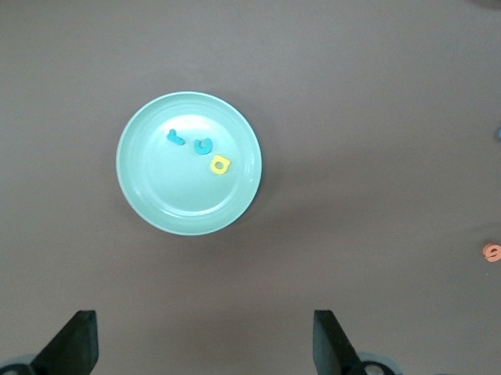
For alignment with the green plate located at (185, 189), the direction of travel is left.
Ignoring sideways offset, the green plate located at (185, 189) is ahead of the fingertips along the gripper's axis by 360 mm.
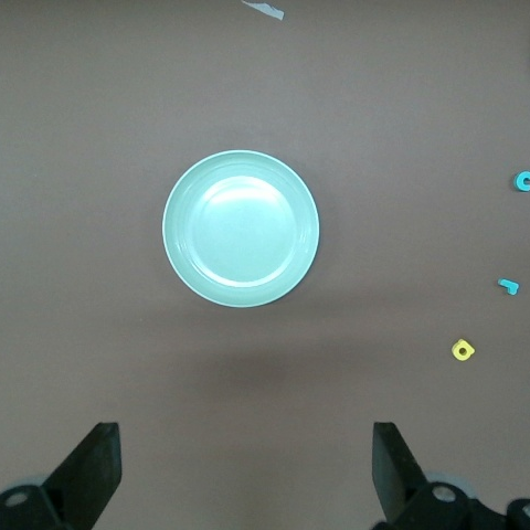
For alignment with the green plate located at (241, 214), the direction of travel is left.
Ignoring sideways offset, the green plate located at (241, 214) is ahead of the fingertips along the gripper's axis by 398 mm.
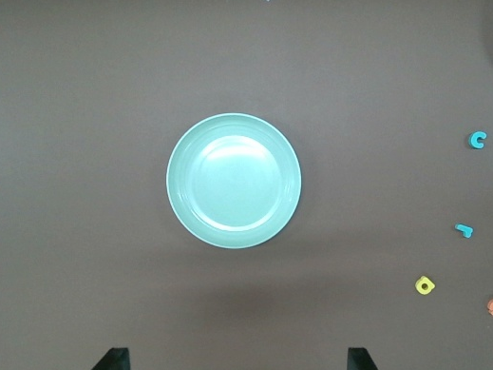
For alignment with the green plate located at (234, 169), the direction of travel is left.
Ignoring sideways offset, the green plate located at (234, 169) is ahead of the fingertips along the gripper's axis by 399 mm.
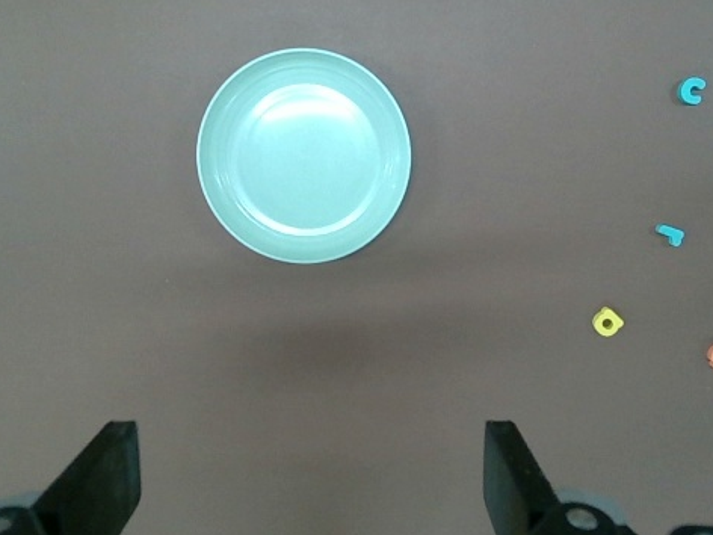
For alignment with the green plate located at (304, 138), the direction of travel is left.
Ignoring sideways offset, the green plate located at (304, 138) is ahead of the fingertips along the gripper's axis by 398 mm.
